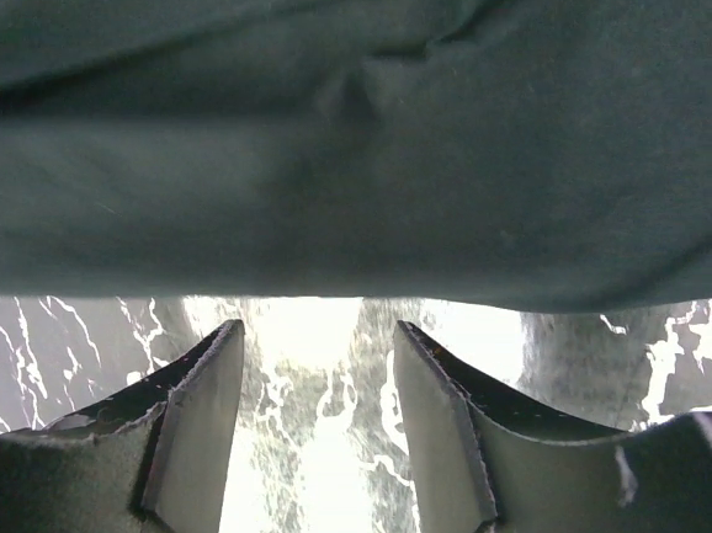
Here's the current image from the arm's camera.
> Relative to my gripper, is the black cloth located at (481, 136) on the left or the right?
right
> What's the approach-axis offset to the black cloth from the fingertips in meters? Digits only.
0.083
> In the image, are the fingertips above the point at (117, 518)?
yes
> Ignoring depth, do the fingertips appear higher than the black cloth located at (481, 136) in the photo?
no
